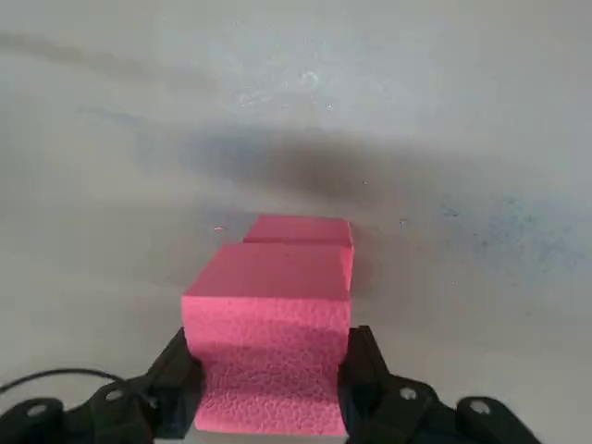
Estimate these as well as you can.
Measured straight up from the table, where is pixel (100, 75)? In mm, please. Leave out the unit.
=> 0
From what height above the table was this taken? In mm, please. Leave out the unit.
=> 242
